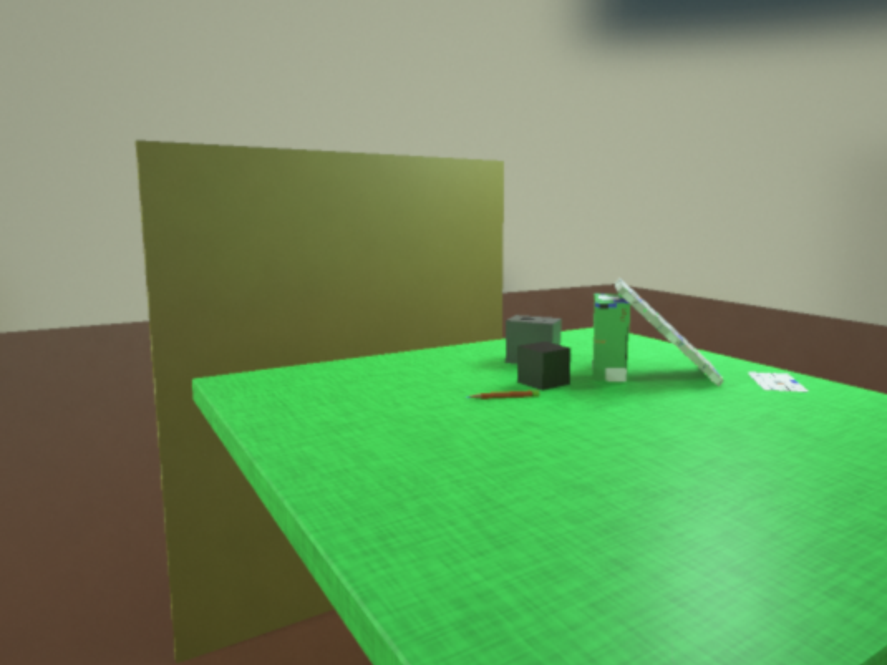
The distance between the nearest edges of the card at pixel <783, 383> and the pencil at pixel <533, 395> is 29 cm.
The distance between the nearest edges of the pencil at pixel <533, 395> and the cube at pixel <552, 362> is 2 cm.
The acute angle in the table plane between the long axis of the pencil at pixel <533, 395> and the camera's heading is 84°.
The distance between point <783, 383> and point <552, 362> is 31 cm.
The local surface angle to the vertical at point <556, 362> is 0°.
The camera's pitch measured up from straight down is 79°.
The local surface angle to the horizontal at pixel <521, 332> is 90°.
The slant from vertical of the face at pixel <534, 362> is 0°.
